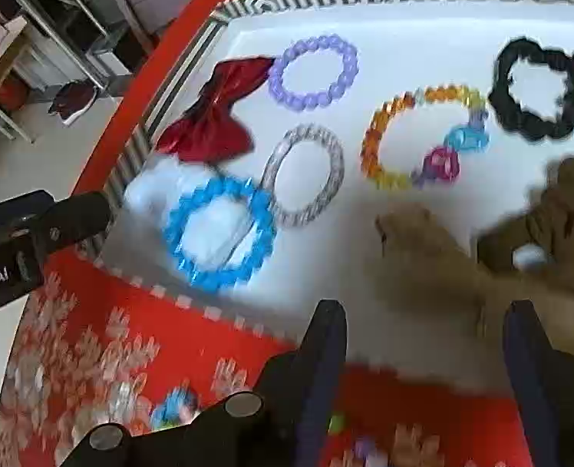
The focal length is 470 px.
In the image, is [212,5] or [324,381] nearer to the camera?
[324,381]

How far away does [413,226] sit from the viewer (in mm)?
190

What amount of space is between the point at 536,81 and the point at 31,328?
0.409m

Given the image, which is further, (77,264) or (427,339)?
(77,264)

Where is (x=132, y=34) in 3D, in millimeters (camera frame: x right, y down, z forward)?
(-790, -903, 2054)

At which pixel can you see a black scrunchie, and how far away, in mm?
(543, 99), 215 mm

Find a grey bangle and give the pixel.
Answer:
(305, 176)

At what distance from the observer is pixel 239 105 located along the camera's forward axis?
1.071 feet

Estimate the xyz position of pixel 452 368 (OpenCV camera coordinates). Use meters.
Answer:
(0.067, 0.058, 0.186)

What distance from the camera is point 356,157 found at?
25.7cm

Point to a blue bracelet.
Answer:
[217,233]

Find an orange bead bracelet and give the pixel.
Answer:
[420, 149]

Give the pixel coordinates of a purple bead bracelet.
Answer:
[315,72]

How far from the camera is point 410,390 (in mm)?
193

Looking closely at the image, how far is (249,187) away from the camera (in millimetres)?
258

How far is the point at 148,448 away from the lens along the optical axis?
0.083 m

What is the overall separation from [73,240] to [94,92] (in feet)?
7.420

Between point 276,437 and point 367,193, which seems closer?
point 276,437

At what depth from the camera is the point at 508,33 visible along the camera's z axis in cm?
24.4

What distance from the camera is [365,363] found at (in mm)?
206

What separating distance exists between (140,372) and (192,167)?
0.414 ft

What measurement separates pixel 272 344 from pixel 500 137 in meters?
0.157

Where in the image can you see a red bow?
[213,122]
